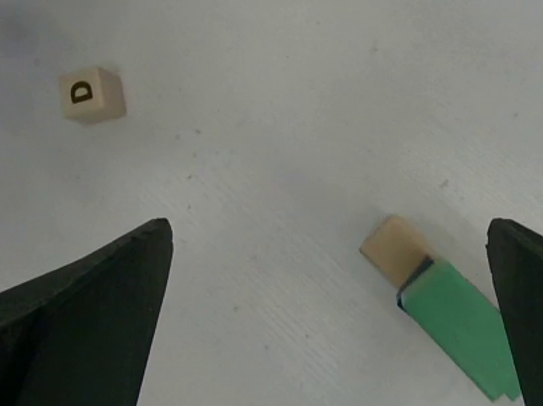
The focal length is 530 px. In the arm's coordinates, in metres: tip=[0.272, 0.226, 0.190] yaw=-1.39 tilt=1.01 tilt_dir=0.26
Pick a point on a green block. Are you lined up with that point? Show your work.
Green block: pixel (460, 327)
Where the gripper would land, going straight down: (371, 221)
Gap right in the picture ~ 0.045 m
Gap up in the picture ~ -0.047 m
Picture right, in the arm's axes = (cos(yaw), sin(yaw)) = (cos(-1.39), sin(-1.39)) = (0.180, -0.984)
Picture up, in the arm's axes = (-sin(yaw), cos(yaw)) = (0.984, 0.180)
Move = gap right * picture right + gap up * picture up = 0.045 * (0.180, -0.984) + (-0.047) * (0.984, 0.180) = (-0.038, -0.053) m
New position = tip + move = (0.272, 0.226) + (-0.038, -0.053) = (0.234, 0.173) m
Length of the move = sqrt((-0.038)**2 + (-0.053)**2) = 0.065 m
Lined up (within 0.02 m)? 0.065 >= 0.02, so no
